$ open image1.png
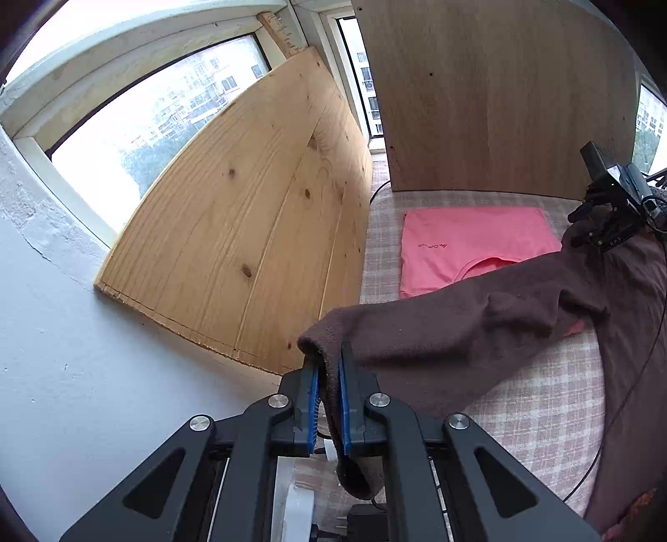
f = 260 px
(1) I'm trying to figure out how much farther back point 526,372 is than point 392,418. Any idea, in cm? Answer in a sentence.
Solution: Taking point 392,418 as the reference, point 526,372 is farther away by 16.8 cm.
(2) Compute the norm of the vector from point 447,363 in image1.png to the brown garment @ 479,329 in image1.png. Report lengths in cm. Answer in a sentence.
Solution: Measured point to point, point 447,363 in image1.png and the brown garment @ 479,329 in image1.png are 3.6 cm apart.
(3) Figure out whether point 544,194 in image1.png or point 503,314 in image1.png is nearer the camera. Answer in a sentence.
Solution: Between point 544,194 in image1.png and point 503,314 in image1.png, the nearer to the camera turns out to be point 503,314 in image1.png.
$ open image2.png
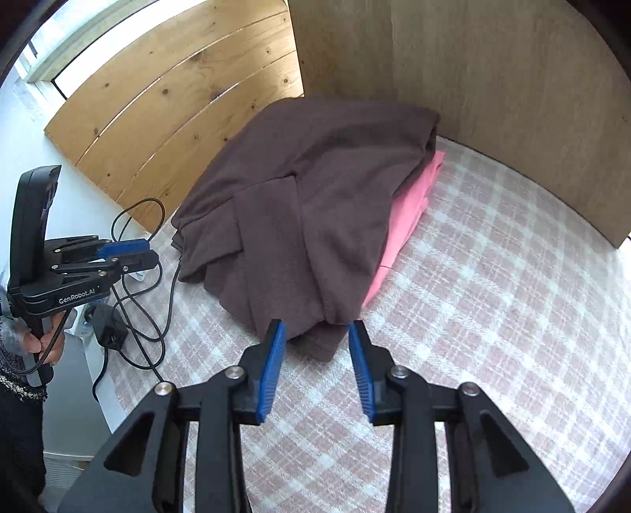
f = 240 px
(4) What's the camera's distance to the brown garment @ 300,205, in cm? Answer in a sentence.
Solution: In camera coordinates, the brown garment @ 300,205 has a depth of 20.0 cm.
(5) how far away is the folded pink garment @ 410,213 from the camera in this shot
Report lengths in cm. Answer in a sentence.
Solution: The range from the camera to the folded pink garment @ 410,213 is 21.0 cm.
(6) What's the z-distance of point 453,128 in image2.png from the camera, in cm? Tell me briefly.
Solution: The depth of point 453,128 in image2.png is 24.9 cm.
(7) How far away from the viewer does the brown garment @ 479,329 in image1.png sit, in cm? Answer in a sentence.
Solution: The camera depth at the brown garment @ 479,329 in image1.png is 16.5 cm.
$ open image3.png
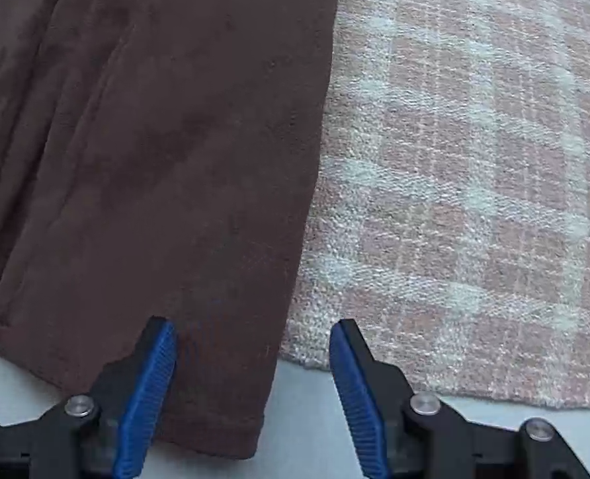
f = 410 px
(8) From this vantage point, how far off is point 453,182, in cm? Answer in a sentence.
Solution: By my estimate, point 453,182 is 14.9 cm from the camera.
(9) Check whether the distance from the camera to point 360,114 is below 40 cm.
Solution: Yes.
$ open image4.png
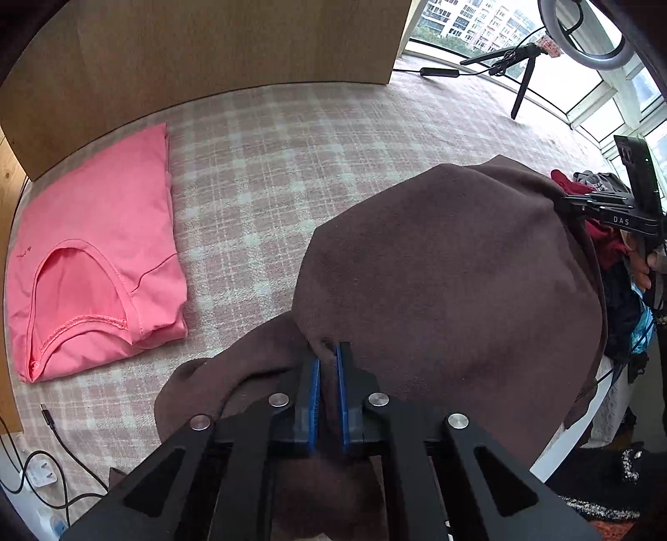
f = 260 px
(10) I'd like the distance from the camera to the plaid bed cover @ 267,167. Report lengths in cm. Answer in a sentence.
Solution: The camera depth at the plaid bed cover @ 267,167 is 20.7 cm.
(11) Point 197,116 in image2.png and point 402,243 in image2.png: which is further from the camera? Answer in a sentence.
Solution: Seen from the camera, of point 197,116 in image2.png and point 402,243 in image2.png the further one is point 197,116 in image2.png.
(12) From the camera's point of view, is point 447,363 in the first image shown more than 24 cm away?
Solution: No.
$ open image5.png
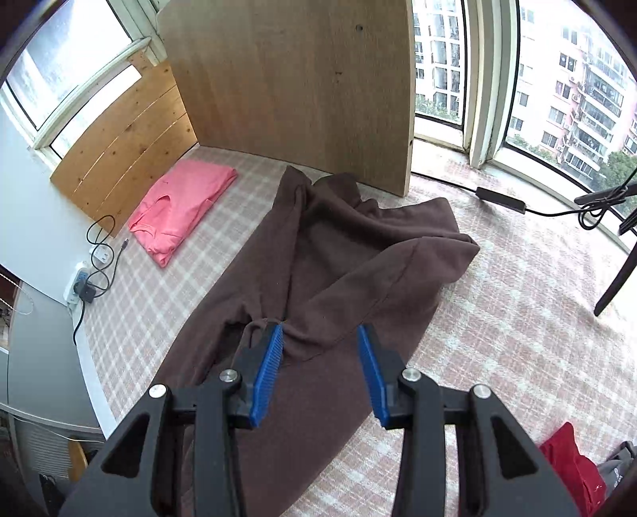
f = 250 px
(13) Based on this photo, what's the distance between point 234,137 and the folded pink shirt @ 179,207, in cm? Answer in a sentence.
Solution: The segment joining point 234,137 and the folded pink shirt @ 179,207 has a length of 18.4 cm.
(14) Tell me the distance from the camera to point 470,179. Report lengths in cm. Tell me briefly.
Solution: Point 470,179 sits 29.0 cm from the camera.
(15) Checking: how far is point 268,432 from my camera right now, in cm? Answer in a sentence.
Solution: In this image, the depth of point 268,432 is roughly 20.0 cm.
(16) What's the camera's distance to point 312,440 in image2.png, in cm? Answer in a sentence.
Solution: Along the camera's viewing axis, point 312,440 in image2.png is 16.7 cm out.
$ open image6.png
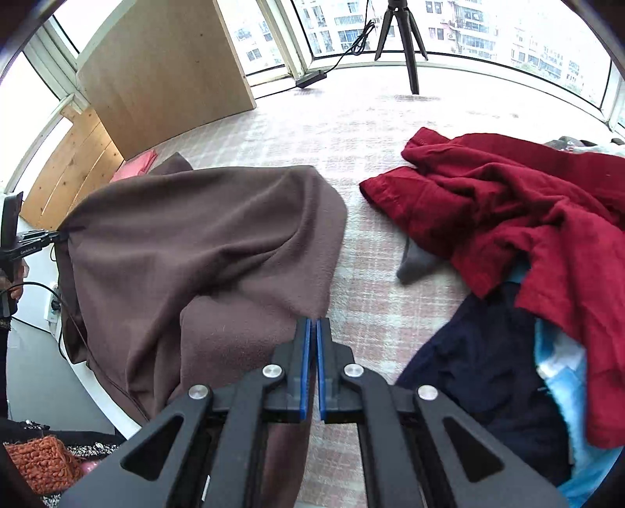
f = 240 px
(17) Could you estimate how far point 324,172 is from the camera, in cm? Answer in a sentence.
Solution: From the viewpoint of this photo, point 324,172 is 26.8 cm away.
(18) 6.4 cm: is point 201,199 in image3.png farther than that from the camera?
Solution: Yes.
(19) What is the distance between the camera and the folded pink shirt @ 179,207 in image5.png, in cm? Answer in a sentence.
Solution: Looking through the camera, the folded pink shirt @ 179,207 in image5.png is about 38.3 cm away.
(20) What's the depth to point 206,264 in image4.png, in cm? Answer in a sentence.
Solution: Looking through the camera, point 206,264 in image4.png is about 17.8 cm away.
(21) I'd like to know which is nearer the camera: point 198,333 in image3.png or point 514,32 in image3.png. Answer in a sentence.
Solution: The nearer to the camera, of point 198,333 in image3.png and point 514,32 in image3.png, is point 198,333 in image3.png.
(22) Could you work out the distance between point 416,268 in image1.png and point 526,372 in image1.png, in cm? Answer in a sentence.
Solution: In the real scene, point 416,268 in image1.png and point 526,372 in image1.png are separated by 20.6 cm, point to point.
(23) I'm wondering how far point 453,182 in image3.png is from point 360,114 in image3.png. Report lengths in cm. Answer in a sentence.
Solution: distance from point 360,114 in image3.png to point 453,182 in image3.png is roughly 4.6 cm
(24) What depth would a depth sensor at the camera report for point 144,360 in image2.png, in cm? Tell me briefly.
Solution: Point 144,360 in image2.png sits 24.8 cm from the camera.
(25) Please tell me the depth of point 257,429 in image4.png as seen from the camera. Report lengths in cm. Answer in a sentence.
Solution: The range from the camera to point 257,429 in image4.png is 6.7 cm.
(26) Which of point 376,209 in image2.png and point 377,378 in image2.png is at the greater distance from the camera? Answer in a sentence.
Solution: Of point 376,209 in image2.png and point 377,378 in image2.png, the one sitting further away is point 376,209 in image2.png.
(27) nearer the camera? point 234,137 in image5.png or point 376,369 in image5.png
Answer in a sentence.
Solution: Weighing point 234,137 in image5.png against point 376,369 in image5.png for camera distance, the nearer is point 376,369 in image5.png.
